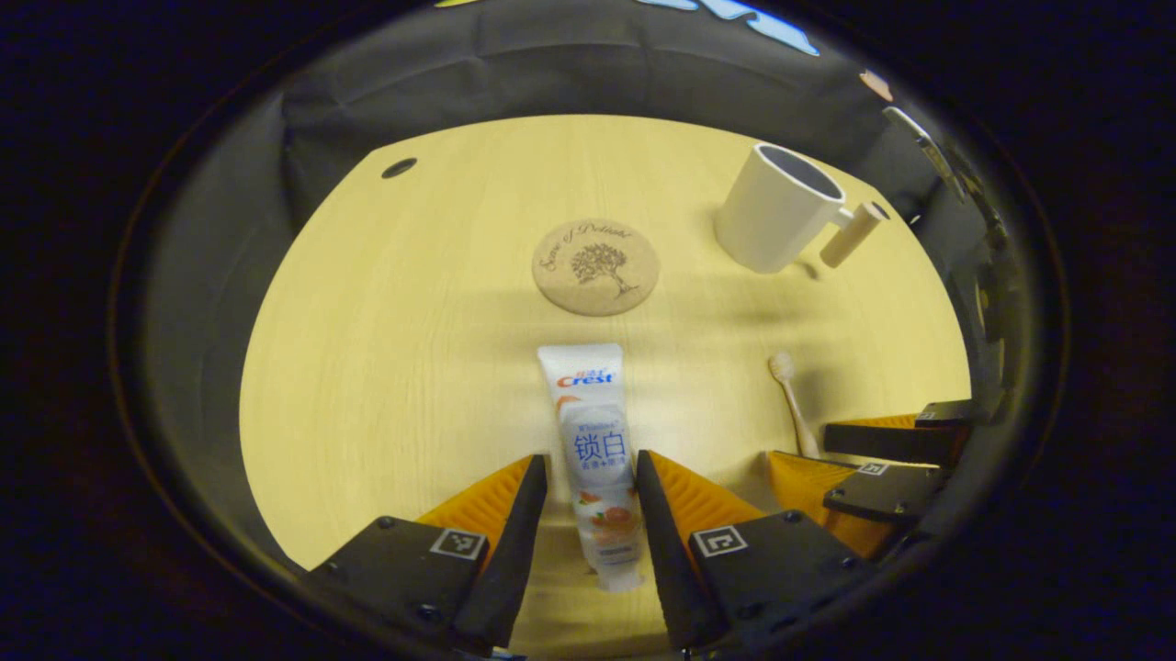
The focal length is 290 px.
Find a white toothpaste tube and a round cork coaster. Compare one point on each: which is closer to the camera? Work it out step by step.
White toothpaste tube: at (582, 365), depth ≈ 15.8 cm
Round cork coaster: at (593, 263), depth ≈ 19.7 cm
Depths: 15.8 < 19.7
Closer: white toothpaste tube
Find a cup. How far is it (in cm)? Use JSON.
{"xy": [785, 198], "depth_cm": 13.9}
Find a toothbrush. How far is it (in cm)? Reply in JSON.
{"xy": [782, 365], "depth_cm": 17.3}
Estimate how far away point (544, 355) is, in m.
0.163
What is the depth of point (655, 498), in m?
0.099
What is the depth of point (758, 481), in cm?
14.2
